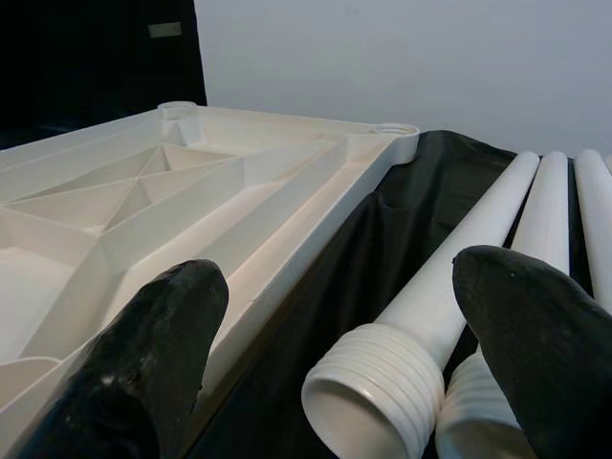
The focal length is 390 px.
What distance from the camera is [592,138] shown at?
1.333ft

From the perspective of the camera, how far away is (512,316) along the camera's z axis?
7.6 cm

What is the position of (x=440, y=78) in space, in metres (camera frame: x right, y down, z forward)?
(0.154, -0.169, 0.447)

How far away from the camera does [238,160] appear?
0.337m

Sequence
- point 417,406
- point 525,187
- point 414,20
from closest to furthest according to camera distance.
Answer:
point 417,406
point 525,187
point 414,20

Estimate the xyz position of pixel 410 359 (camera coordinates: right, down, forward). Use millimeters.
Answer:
(33, 43, 123)

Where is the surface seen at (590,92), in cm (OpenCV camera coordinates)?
(29.3, -13.7, 39.9)

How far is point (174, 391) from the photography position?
6.8 cm

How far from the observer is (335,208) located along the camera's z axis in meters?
0.264

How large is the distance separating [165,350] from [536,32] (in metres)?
0.484

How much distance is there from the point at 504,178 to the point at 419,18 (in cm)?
22.8

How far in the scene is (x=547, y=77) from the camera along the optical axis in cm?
41.1

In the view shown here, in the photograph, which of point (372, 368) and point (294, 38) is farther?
point (294, 38)

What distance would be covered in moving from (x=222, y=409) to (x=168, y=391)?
0.080 m

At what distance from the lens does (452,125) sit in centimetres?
44.8

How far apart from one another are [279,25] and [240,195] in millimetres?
302

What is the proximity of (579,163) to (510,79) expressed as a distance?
4.52 inches

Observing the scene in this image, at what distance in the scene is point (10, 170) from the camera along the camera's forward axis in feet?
0.949

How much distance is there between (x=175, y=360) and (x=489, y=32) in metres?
0.477

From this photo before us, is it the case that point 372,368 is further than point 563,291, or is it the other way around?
point 372,368

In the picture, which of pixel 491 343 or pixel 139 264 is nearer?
pixel 491 343

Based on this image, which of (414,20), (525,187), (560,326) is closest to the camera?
(560,326)

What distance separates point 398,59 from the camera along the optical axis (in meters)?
0.460
